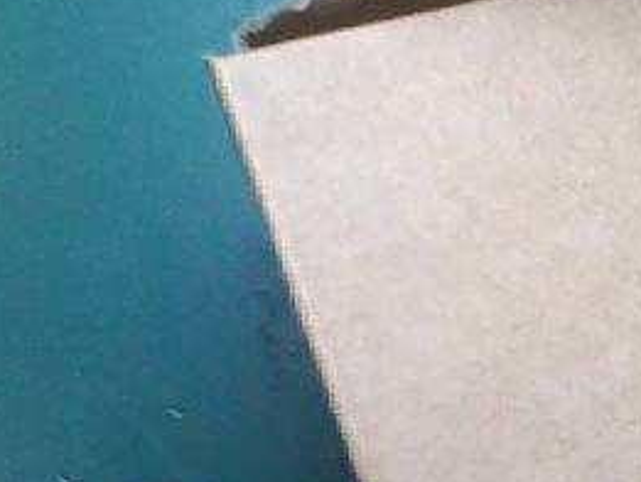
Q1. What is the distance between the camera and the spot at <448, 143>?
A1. approximately 17.0 cm

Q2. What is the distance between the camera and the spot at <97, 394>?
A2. approximately 30.3 cm

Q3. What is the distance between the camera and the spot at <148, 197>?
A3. approximately 31.0 cm

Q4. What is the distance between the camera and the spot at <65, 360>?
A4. approximately 30.5 cm

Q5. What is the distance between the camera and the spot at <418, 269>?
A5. approximately 16.4 cm

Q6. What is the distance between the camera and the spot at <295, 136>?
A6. approximately 16.4 cm

